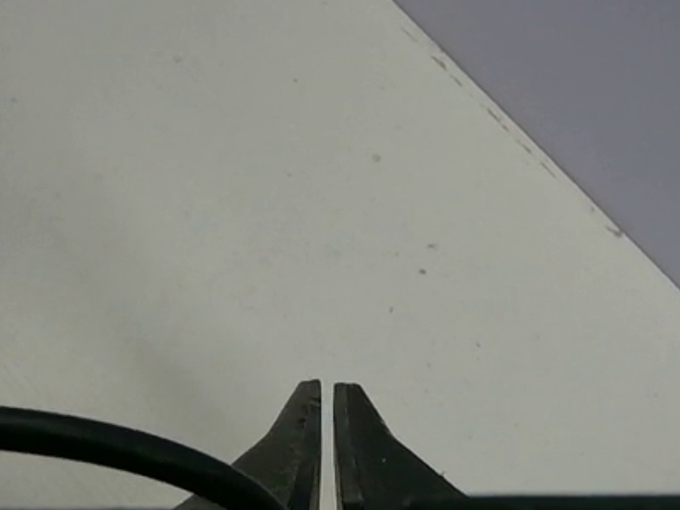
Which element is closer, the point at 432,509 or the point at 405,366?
the point at 432,509

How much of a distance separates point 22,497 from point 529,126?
520mm

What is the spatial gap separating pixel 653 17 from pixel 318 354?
0.361m

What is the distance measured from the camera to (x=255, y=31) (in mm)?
591

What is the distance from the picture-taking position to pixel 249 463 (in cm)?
9.4

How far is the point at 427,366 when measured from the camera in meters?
0.483

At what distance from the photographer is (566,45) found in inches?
22.69

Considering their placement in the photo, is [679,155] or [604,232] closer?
[679,155]

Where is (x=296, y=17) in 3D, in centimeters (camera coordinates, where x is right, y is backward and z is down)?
(-3.9, -61.6, -21.4)

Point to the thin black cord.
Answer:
[124, 447]

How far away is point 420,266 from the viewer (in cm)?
52.6

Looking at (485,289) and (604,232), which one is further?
(604,232)

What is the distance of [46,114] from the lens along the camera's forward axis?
0.479 metres

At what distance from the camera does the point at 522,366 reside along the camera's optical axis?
0.512 meters

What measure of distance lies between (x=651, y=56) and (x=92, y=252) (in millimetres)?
446

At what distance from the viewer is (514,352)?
0.516 m

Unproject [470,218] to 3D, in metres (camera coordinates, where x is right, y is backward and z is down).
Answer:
(0.110, -0.568, -0.030)

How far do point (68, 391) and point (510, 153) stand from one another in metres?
0.432
